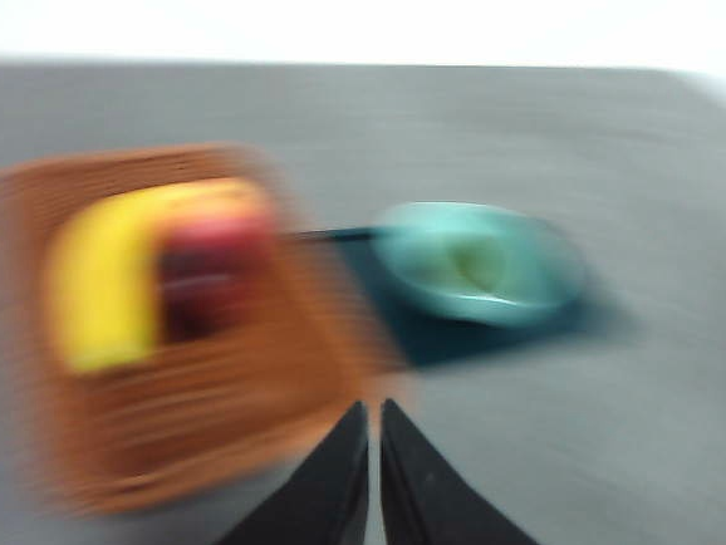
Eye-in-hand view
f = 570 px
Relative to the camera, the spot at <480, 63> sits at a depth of 90.8 cm.
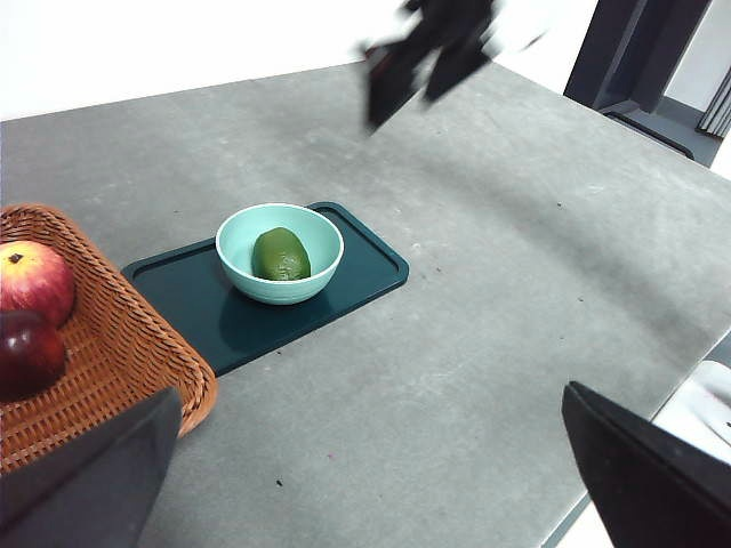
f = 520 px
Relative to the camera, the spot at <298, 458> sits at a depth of 40.4 cm.
